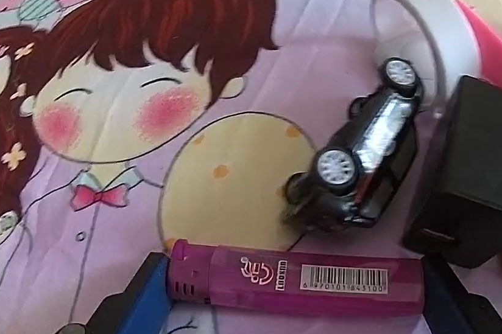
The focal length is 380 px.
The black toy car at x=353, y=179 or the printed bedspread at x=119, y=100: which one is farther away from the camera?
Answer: The printed bedspread
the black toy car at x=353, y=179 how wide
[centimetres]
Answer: 2.6 cm
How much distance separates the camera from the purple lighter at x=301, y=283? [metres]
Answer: 0.105 m
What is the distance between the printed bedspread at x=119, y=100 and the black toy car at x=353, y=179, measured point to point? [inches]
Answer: 4.4 in
